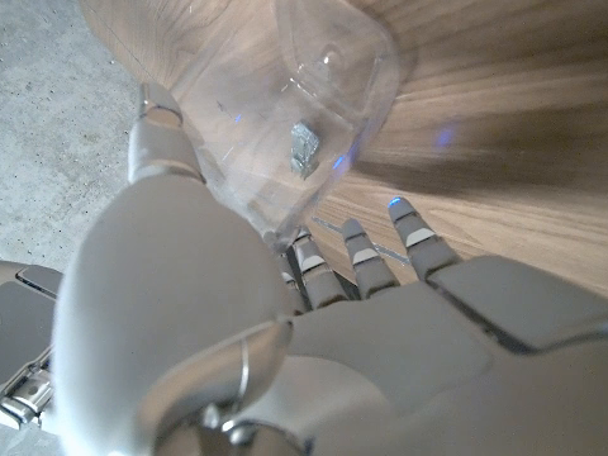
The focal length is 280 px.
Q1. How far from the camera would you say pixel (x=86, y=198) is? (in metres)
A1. around 0.729 metres

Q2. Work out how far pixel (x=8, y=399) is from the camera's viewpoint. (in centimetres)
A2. around 14.8 centimetres

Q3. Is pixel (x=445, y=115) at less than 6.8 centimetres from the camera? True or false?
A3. false

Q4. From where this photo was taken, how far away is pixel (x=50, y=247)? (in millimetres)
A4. around 721 millimetres

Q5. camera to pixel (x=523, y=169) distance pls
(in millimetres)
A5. around 140 millimetres

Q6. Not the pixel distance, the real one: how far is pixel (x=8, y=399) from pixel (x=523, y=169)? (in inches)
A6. around 11.8 inches

